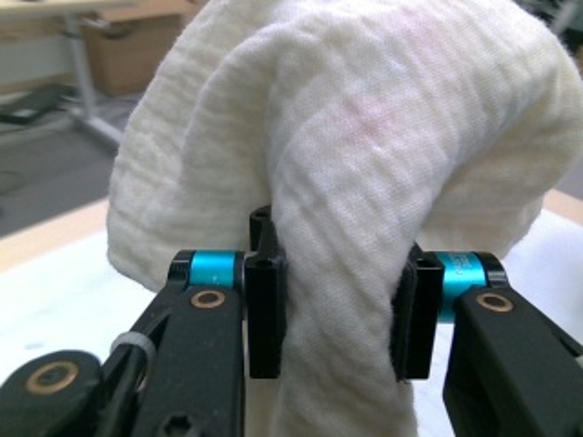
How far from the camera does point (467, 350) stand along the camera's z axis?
0.224 ft

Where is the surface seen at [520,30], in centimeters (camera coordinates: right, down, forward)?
(5.0, -4.1, 8.6)

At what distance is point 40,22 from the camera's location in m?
1.56

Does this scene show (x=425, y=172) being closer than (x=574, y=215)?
Yes

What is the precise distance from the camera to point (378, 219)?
75 millimetres

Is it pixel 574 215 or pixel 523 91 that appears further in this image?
pixel 574 215

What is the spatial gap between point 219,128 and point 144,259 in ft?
0.17

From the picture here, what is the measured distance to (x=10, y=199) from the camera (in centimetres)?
141.4

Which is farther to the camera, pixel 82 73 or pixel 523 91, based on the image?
pixel 82 73

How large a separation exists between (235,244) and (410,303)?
2.35 inches

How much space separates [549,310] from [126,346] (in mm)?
401

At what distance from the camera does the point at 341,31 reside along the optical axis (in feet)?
0.28

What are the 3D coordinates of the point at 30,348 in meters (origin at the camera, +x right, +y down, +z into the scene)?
(-0.192, 0.096, 0.287)

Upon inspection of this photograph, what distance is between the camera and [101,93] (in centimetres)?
222.6

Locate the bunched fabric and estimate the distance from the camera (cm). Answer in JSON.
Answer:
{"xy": [357, 164], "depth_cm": 7.7}

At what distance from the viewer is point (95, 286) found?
33.7 cm

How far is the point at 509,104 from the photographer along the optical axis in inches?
3.31

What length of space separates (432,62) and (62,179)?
68.39 inches
